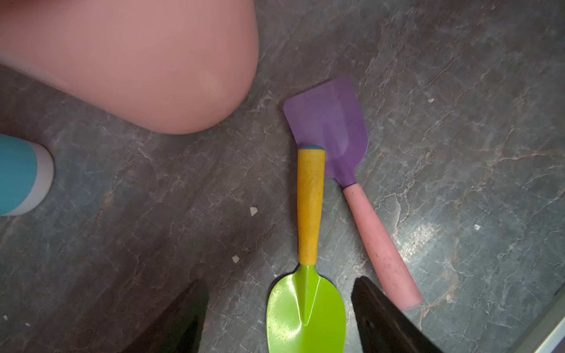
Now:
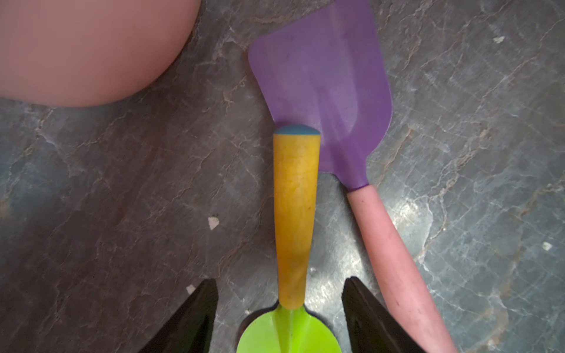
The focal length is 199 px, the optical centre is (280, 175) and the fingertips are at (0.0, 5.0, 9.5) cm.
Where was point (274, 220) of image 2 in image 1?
[297, 202]
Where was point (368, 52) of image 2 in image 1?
[352, 107]
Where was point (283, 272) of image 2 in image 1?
[302, 238]
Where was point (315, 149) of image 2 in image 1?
[323, 157]
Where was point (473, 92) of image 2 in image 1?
[419, 130]
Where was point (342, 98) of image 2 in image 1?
[338, 132]
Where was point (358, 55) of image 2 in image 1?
[346, 108]
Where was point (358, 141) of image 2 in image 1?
[349, 157]
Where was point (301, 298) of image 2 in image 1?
[314, 257]
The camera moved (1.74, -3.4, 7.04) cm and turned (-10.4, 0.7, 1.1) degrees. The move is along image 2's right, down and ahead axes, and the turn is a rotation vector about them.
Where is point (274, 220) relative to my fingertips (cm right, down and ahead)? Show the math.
In image 1: (297, 202)
Lens distortion: small
Corrected for the turn = (297, 202) rotated by (10.4, -0.7, -1.1) degrees = (295, 165)
Shift in y = 165 − 220 = -55 px
Pixels from centre = 165 − 175 = -10 px
Depth = (focal length × move down − pixels from centre × move ahead) ÷ shift = (199 × (-3.4) − (-10) × 7.04) ÷ (-55) = (-676.6 − (-70.4)) ÷ (-55) = -606.2 ÷ (-55) = 11.0 cm
Right of the camera ≈ -0.3 cm
Down from the camera ≈ 2.3 cm
From the fingertips = (right, down, depth) − fingertips = (-0.3, 2.3, 11.0) − (0.0, 5.0, 9.5) = (-0.3, -2.7, 1.5) cm
Between the fingers? no
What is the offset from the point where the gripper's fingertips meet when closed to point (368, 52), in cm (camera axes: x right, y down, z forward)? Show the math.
In image 1: (352, 107)
Lens distortion: small, but non-square pixels can throw off triangulation
Depth by eye ≈ 11.5 cm
Right of the camera ≈ 5.1 cm
Down from the camera ≈ -6.6 cm
From the fingertips = (right, down, depth) − fingertips = (5.1, -6.6, 11.5) − (0.0, 5.0, 9.5) = (5.1, -11.6, 2.0) cm
Between the fingers? no
